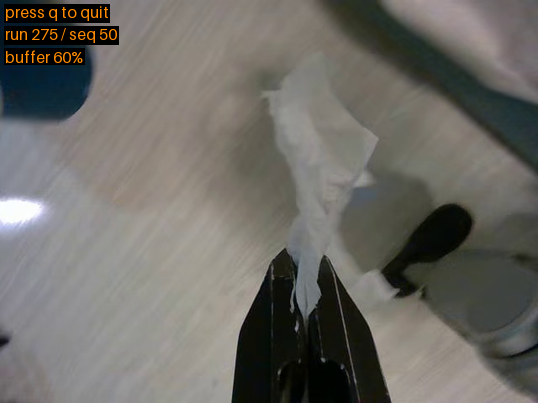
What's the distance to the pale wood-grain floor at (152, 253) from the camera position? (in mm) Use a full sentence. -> The estimated depth of the pale wood-grain floor at (152, 253) from the camera is 624 mm.
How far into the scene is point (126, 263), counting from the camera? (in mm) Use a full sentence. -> The camera sees point (126, 263) at a depth of 630 mm.
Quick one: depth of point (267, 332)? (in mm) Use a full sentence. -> The depth of point (267, 332) is 71 mm.
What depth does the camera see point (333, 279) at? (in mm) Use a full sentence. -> Looking through the camera, point (333, 279) is about 85 mm away.
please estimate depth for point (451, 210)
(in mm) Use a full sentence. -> In camera coordinates, point (451, 210) has a depth of 604 mm.
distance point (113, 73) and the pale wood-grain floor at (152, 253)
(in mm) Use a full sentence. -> distance from point (113, 73) to the pale wood-grain floor at (152, 253) is roughly 324 mm
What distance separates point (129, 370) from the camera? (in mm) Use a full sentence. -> Point (129, 370) sits 648 mm from the camera.
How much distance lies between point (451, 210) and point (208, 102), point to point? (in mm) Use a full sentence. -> The distance from point (451, 210) to point (208, 102) is 468 mm.
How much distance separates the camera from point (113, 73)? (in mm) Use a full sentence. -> Point (113, 73) is at a depth of 595 mm.
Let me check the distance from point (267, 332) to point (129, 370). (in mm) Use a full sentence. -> Measured in 3D, the distance from point (267, 332) to point (129, 370) is 701 mm.
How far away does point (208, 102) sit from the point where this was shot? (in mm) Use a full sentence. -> Looking through the camera, point (208, 102) is about 587 mm away.
